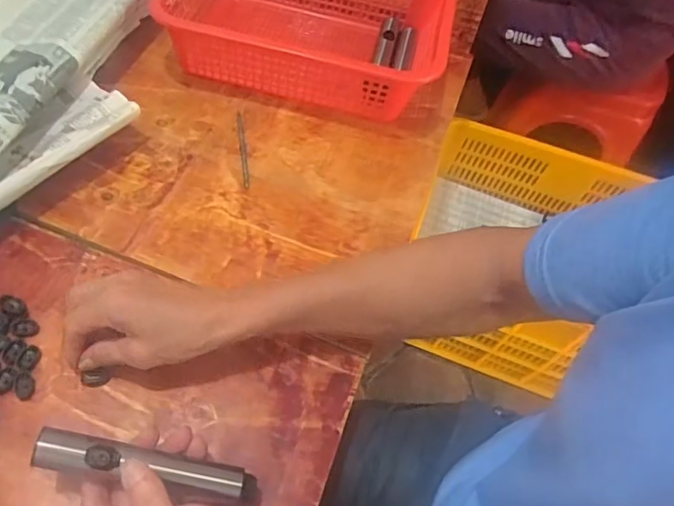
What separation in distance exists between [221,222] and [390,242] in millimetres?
174

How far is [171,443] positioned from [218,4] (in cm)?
59.1

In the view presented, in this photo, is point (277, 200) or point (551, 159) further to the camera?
point (551, 159)

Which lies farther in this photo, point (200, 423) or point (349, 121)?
point (349, 121)

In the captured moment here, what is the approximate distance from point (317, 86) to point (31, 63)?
31.0 centimetres

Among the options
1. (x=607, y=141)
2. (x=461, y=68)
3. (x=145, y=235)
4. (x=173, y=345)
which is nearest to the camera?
(x=173, y=345)

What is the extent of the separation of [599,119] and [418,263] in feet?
2.83

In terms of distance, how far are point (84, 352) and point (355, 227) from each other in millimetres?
294

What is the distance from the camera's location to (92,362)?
40.2 centimetres

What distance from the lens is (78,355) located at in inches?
15.68

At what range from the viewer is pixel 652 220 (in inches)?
12.83

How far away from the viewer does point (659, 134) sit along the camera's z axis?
1.31 m

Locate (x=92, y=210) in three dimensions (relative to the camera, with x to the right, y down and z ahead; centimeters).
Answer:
(-24.8, -4.3, 51.2)

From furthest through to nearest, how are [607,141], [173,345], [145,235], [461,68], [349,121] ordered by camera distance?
[607,141], [461,68], [349,121], [145,235], [173,345]

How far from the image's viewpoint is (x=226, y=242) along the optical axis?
1.725ft

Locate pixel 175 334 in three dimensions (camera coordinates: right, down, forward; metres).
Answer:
(-0.121, 0.061, 0.388)

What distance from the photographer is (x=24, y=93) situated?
0.48 meters

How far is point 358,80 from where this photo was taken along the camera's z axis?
1.996 ft

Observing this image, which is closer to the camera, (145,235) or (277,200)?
(145,235)

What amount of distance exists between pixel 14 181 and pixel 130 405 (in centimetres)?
23.3

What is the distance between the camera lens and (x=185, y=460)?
0.36m

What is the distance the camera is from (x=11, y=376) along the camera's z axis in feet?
1.32

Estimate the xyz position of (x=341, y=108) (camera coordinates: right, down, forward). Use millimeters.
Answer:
(2, -173, 647)
